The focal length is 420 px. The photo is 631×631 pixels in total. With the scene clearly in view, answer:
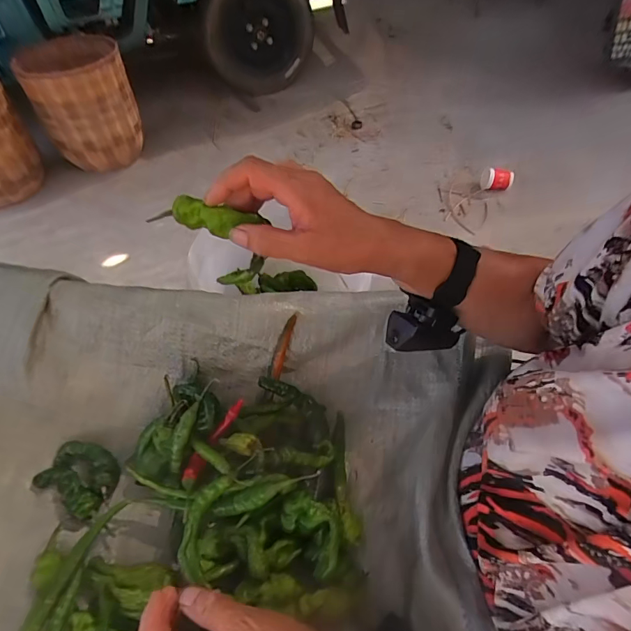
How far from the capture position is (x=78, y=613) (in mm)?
316

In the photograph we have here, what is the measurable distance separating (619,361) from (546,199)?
1.442 metres

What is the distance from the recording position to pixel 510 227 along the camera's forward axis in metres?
1.422

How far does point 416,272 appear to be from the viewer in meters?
0.344

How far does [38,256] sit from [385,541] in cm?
139.7

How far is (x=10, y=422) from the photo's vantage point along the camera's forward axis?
39.3cm

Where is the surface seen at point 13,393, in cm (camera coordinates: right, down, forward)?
(-28.8, 7.5, 39.3)

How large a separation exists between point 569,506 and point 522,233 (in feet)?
4.502

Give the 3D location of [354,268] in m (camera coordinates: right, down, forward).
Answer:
(0.030, -0.036, 0.327)

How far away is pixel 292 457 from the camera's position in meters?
0.373

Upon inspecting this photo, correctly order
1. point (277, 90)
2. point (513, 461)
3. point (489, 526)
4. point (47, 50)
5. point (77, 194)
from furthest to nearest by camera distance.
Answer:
point (277, 90) → point (77, 194) → point (47, 50) → point (489, 526) → point (513, 461)

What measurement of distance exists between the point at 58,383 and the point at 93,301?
3.47 inches

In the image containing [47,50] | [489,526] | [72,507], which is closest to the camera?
[489,526]

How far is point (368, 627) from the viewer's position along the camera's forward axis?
0.313 meters

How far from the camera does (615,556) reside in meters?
0.205

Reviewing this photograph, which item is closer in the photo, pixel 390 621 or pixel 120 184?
pixel 390 621

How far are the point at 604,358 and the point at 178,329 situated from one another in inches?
14.29

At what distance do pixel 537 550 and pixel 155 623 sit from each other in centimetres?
24.8

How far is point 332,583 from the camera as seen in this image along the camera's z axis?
32.1 centimetres

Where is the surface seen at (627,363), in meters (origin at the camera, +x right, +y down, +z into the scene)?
(0.183, 0.028, 0.245)

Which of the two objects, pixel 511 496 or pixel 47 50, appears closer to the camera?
pixel 511 496

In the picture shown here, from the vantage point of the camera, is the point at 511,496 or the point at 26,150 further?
the point at 26,150

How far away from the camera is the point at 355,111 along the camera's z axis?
206.3cm
